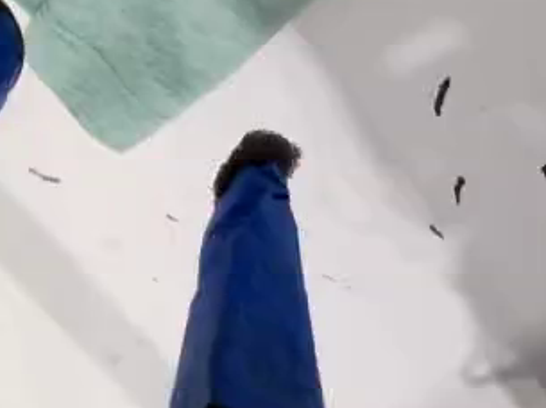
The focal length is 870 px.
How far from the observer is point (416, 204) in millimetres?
229

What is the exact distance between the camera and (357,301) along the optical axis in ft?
0.846

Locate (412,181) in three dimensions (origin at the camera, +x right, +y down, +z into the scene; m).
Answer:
(0.035, -0.006, 0.224)

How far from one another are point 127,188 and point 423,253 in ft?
0.277

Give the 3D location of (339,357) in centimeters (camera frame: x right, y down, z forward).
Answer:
(2.1, 4.8, 27.5)

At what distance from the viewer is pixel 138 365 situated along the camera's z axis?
0.993ft

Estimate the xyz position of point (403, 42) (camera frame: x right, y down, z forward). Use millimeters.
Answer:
(29, -36, 199)

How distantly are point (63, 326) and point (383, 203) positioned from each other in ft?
0.419

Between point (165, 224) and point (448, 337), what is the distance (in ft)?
0.291

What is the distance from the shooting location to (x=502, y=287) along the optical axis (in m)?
0.242

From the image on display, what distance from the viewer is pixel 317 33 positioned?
20.3 centimetres

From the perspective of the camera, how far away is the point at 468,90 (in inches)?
8.01

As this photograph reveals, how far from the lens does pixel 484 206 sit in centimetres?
22.5

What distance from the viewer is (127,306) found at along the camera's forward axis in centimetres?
28.3

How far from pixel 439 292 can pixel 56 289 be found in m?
0.123

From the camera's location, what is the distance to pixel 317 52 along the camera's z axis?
0.207 metres

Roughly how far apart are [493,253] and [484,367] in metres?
0.047

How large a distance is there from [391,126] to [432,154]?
0.013 m
